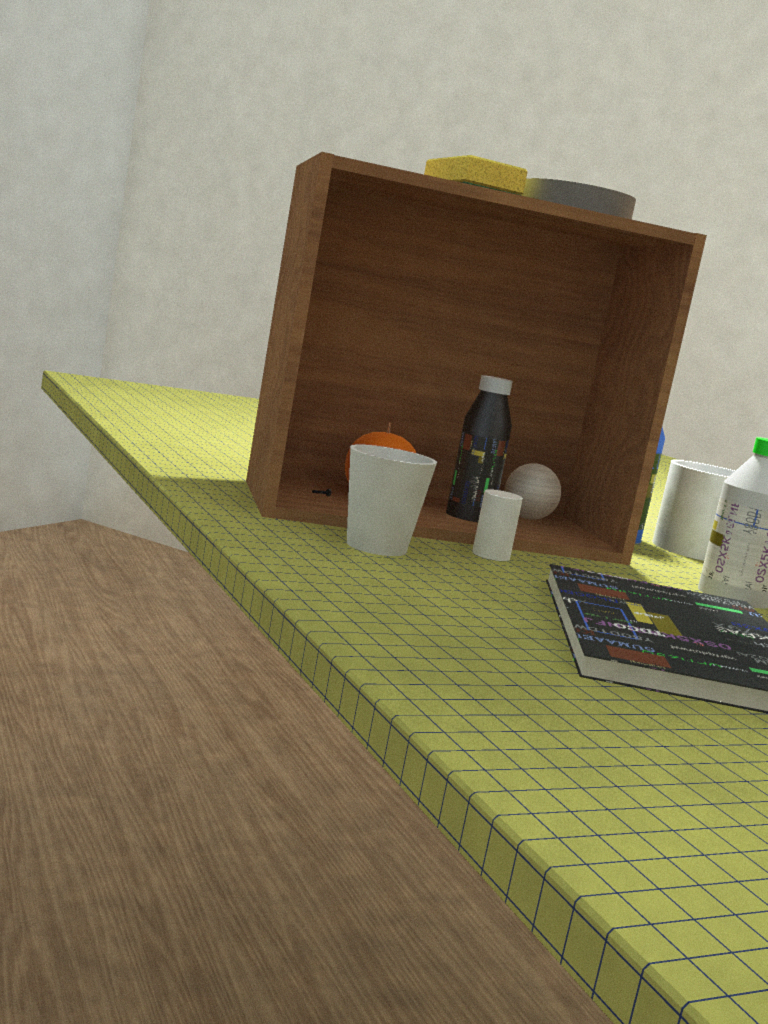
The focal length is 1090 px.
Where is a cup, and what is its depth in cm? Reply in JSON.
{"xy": [385, 497], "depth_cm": 86.2}
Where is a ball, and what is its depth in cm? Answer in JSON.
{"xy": [535, 490], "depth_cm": 107.2}
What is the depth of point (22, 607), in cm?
324.9
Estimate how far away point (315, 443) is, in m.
1.088
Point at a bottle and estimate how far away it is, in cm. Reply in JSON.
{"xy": [481, 449], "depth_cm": 102.2}
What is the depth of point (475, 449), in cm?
102.4
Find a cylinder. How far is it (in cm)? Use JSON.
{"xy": [497, 525], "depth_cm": 92.7}
